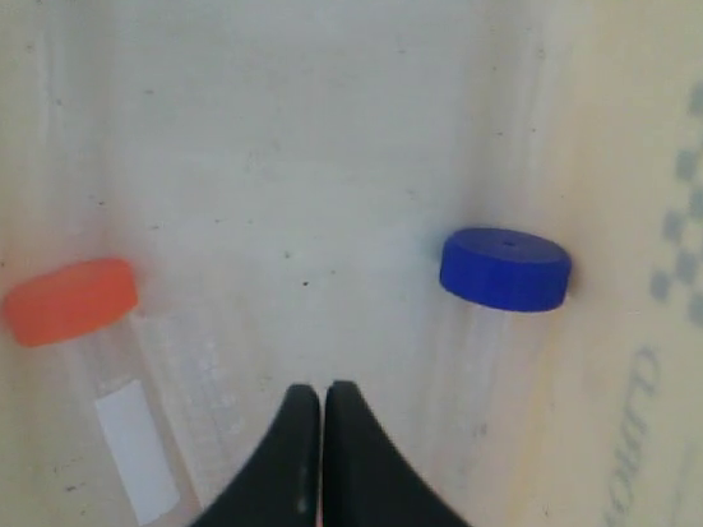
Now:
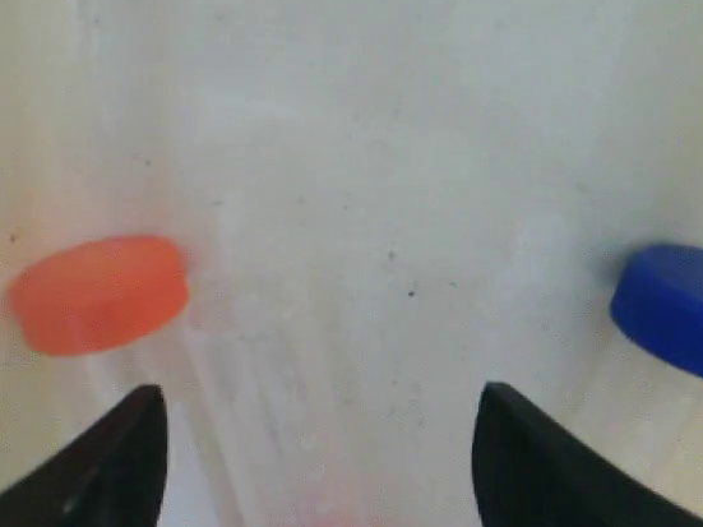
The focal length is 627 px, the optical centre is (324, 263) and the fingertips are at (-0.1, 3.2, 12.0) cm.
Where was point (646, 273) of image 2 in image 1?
[457, 247]
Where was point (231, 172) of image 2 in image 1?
[166, 204]
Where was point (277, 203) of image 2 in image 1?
[201, 224]
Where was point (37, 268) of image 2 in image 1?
[23, 284]
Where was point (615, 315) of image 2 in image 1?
[442, 280]
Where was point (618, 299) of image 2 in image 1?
[443, 268]
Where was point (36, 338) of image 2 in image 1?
[22, 335]
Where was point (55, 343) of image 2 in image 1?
[37, 337]
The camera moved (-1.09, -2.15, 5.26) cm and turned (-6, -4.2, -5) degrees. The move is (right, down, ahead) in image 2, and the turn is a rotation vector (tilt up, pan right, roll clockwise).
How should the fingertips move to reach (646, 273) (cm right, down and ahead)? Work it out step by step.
Same point in image 1: (457, 247)
Lens distortion: small
Corrected for the turn = (457, 247) rotated by (6, 4.2, 5) degrees = (511, 194)
Disparity in x = 511 − 646 = -135 px
Pixels from centre = 511 − 324 = 187 px
Depth = (focal length × move right − pixels from centre × move ahead) ÷ disparity = (627 × (-1.09) − 187 × 5.26) ÷ (-135) = (-683.43 − 983.62) ÷ (-135) = -1667.05 ÷ (-135) = 12.3 cm
Right of the camera = (x − centre x) × depth ÷ focal length = (646 − 324) × 12.3 ÷ 627 = 6.3 cm
Down from the camera = (y − centre y) × depth ÷ focal length = (273 − 263) × 12.3 ÷ 627 = 0.2 cm
Offset = (right, down, depth) − fingertips = (6.3, 0.2, 12.3) − (-0.1, 3.2, 12.0) = (6.4, -3.0, 0.3) cm
Is that point where the fingertips would close? no
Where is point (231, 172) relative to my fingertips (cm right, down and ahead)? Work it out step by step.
Same point in image 1: (166, 204)
Lens distortion: small
Corrected for the turn = (166, 204) rotated by (6, 4.2, 5) degrees = (220, 127)
Disparity in y = 127 − 172 = -45 px
Pixels from centre = 127 − 263 = -136 px
Depth = (focal length × move down − pixels from centre × move ahead) ÷ disparity = (627 × (-2.15) − (-136) × 5.26) ÷ (-45) = (-1348.05 − (-715.36)) ÷ (-45) = -632.69 ÷ (-45) = 14.1 cm
Right of the camera = (x − centre x) × depth ÷ focal length = (231 − 324) × 14.1 ÷ 627 = -2.1 cm
Down from the camera = (y − centre y) × depth ÷ focal length = (172 − 263) × 14.1 ÷ 627 = -2.0 cm
Offset = (right, down, depth) − fingertips = (-2.1, -2.0, 14.1) − (-0.1, 3.2, 12.0) = (-2.0, -5.2, 2.1) cm
Is that point where the fingertips would close? no
